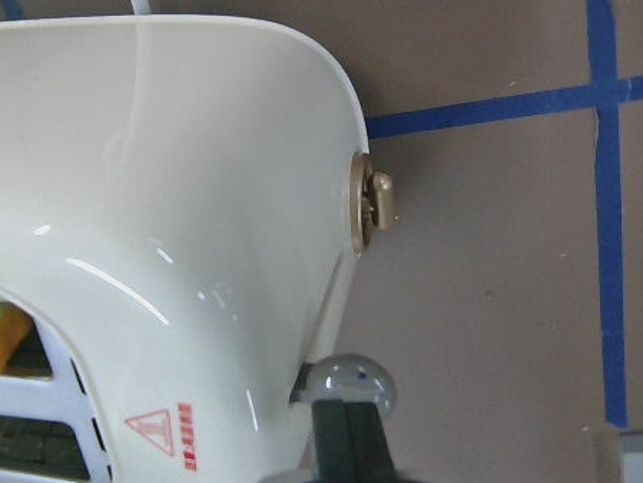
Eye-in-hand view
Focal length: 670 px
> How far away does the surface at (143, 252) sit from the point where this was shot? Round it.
15 centimetres, roughly.
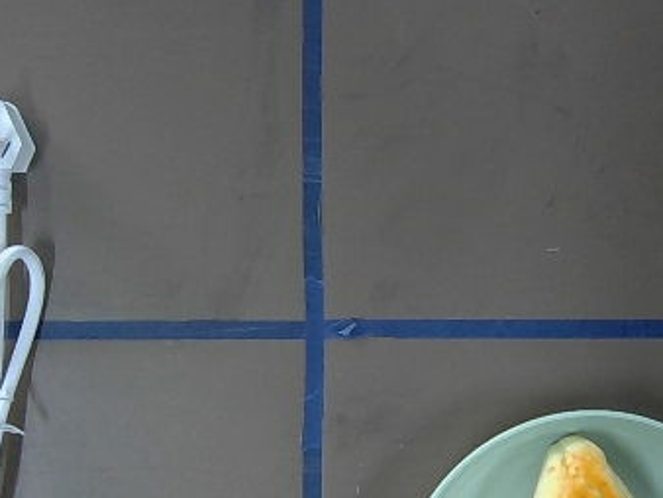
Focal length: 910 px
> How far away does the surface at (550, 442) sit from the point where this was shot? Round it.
46 centimetres, roughly.
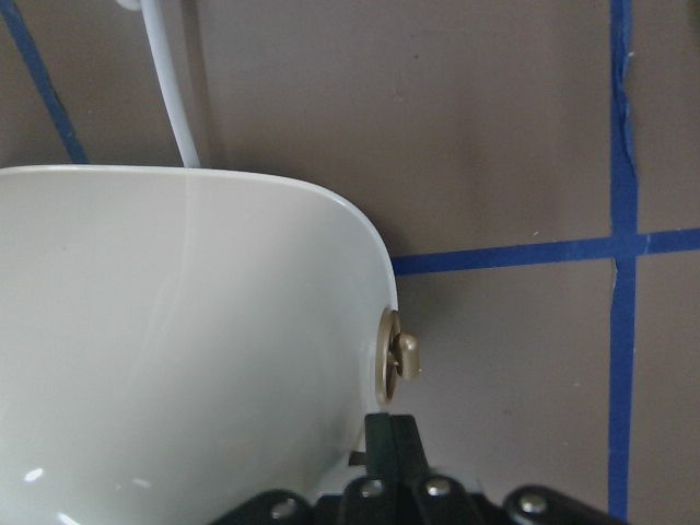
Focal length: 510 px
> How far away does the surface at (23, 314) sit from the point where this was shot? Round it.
21 centimetres, roughly.
